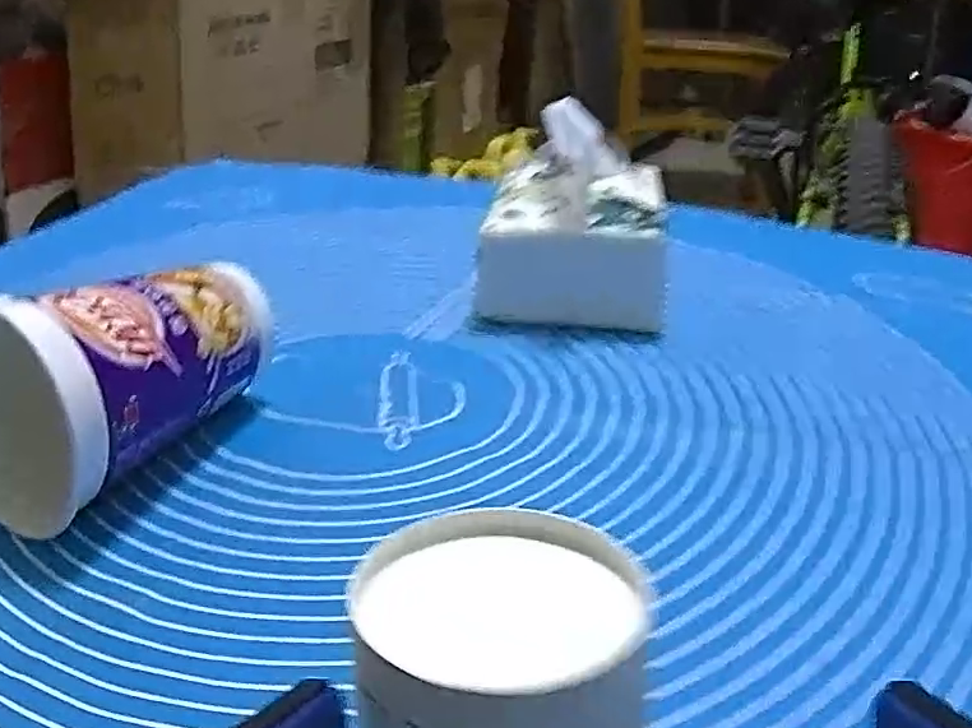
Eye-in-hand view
**Question:** If the robot picked up the blue-printed cup at [63, 388], would it need to carry it left or right to reach the tissue box at [545, 272]?
**Answer:** right

**Question:** Toward the tissue box at [545, 272], does the blue-printed cup at [63, 388] need to move up or down in the image?
**Answer:** up

**Question:** Is the tissue box at [545, 272] too wide to fit between gripper fingers that open to 5 centimeters? (Y/N)
**Answer:** Y.

**Question:** In camera depth, does carrying the blue-printed cup at [63, 388] to the tissue box at [545, 272] take it farther from the lens or closer to the lens?
**Answer:** farther

